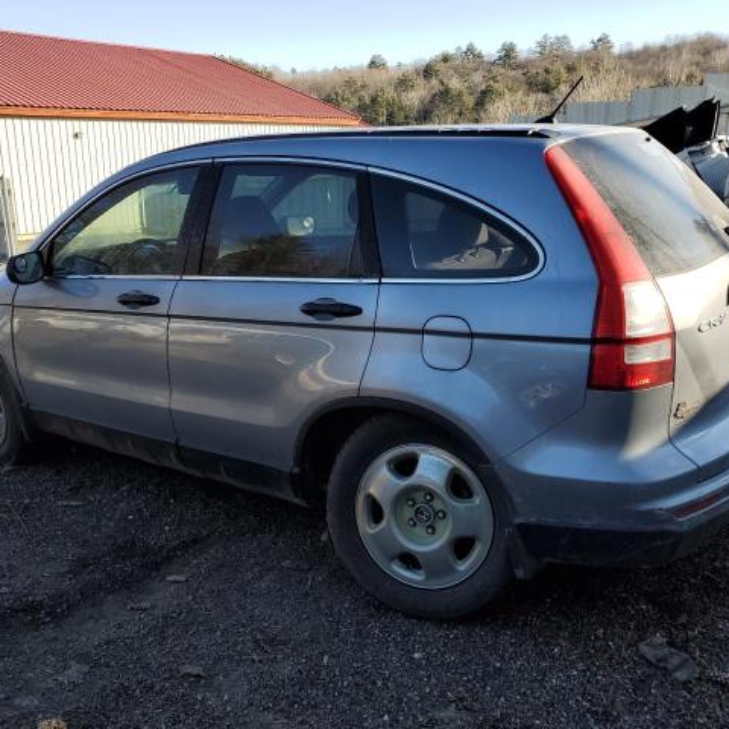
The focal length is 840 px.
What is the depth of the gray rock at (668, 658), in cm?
285.5
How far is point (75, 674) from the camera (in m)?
2.923
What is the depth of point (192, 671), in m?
2.910
